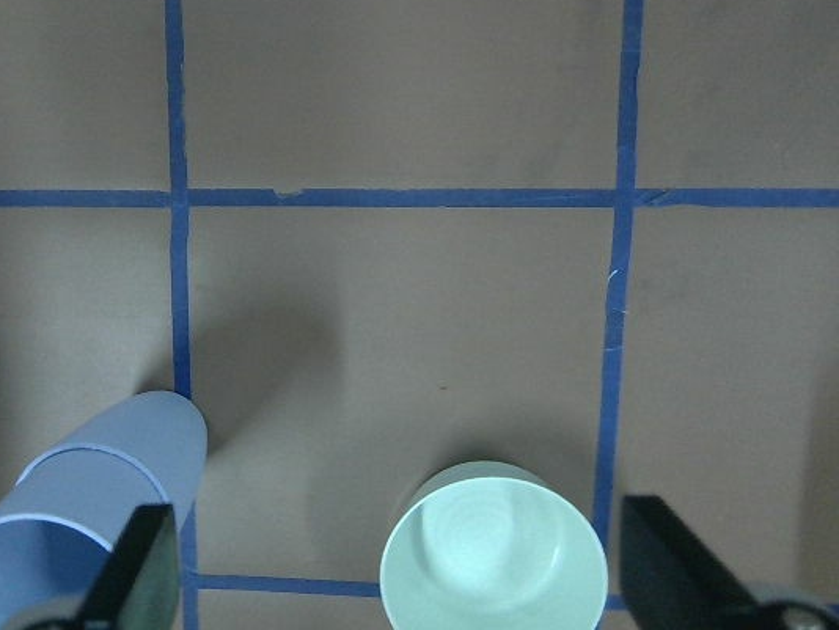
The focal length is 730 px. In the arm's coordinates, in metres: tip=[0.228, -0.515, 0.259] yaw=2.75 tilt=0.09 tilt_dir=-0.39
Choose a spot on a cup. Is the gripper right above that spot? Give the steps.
Cup: at (487, 550)
Spot straight below the gripper: (405, 313)
Offset right in the picture ≈ 0.047 m
Offset up in the picture ≈ -0.143 m
Picture right, in the arm's axes = (cos(yaw), sin(yaw)) = (cos(2.75), sin(2.75)) = (-0.924, 0.382)
Picture up, in the arm's axes = (-sin(yaw), cos(yaw)) = (-0.382, -0.924)
Move = offset right · picture right + offset up · picture up = 0.047 · (-0.924, 0.382) + (-0.143) · (-0.382, -0.924) = (0.011, 0.150) m
Goal = tip + move = (0.228, -0.515) + (0.011, 0.150) = (0.239, -0.365) m
Distance to move = √(0.011² + 0.150²) = 0.150 m
Lined up (within 0.02 m)? 0.150 ≥ 0.02, so no
